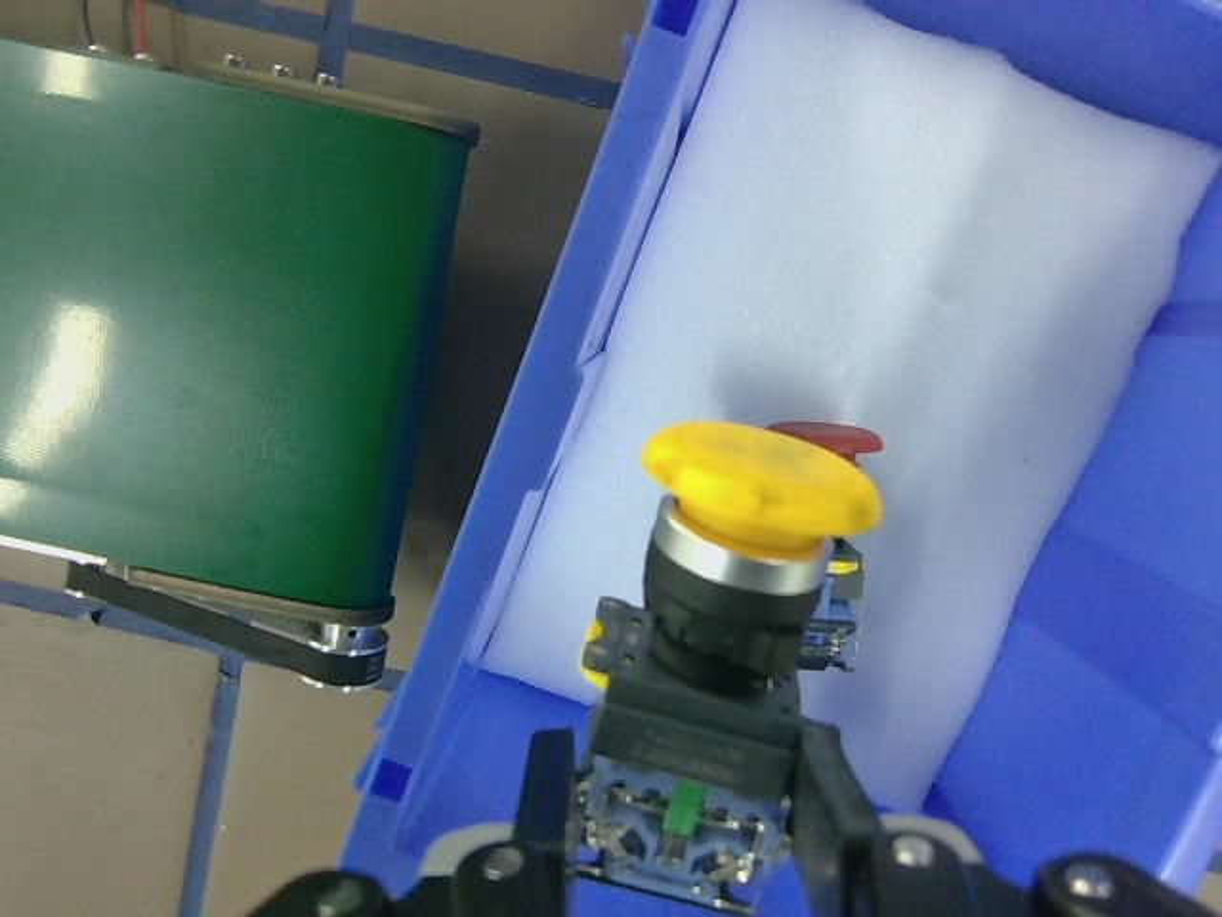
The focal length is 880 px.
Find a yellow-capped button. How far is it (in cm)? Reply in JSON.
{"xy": [760, 491], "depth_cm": 14.1}
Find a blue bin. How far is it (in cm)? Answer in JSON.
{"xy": [1089, 744], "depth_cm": 24.4}
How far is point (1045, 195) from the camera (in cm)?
27.6
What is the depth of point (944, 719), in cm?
30.1
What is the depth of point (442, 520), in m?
0.319
